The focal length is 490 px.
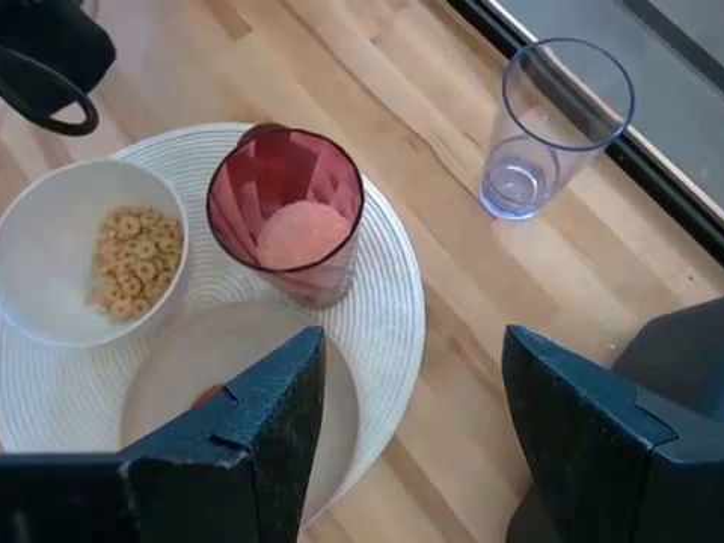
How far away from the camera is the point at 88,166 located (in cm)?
39.0

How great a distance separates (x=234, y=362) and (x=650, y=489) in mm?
380

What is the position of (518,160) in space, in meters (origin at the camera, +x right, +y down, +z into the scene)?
(0.109, -0.077, 0.338)

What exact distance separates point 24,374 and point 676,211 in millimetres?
580

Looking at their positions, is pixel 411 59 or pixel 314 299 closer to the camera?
pixel 314 299

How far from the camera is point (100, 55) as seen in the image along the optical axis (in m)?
0.294

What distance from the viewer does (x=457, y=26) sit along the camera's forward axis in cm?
50.6

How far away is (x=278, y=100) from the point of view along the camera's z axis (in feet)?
1.596

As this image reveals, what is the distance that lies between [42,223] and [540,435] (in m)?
0.428

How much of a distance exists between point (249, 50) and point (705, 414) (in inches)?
19.39

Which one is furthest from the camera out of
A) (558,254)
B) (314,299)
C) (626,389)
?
(558,254)

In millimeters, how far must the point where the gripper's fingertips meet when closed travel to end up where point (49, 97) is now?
288

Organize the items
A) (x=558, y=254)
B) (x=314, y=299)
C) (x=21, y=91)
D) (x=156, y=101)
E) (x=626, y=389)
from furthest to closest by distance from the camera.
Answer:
(x=156, y=101) → (x=558, y=254) → (x=314, y=299) → (x=21, y=91) → (x=626, y=389)

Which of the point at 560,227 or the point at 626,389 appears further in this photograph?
the point at 560,227

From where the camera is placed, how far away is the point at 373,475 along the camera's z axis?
38.2 cm

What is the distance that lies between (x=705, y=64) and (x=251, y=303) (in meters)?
1.708

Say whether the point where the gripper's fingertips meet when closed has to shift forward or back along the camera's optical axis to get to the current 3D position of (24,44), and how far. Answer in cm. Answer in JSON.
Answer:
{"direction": "forward", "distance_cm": 16.4}

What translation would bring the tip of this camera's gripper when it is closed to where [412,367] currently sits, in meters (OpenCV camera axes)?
(0.028, 0.060, 0.295)

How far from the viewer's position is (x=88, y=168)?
39.0 centimetres

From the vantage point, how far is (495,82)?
1.590 ft

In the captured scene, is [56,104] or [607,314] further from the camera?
[607,314]

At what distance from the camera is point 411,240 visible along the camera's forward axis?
43.8cm

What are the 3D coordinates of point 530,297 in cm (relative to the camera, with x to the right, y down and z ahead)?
(14.5, 2.3, 41.8)

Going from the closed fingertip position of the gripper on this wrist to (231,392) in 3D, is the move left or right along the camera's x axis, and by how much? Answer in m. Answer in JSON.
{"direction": "left", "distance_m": 0.034}

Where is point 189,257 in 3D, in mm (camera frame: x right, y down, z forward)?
(-131, -11, 379)

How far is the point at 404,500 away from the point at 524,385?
319mm

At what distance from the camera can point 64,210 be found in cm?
40.5
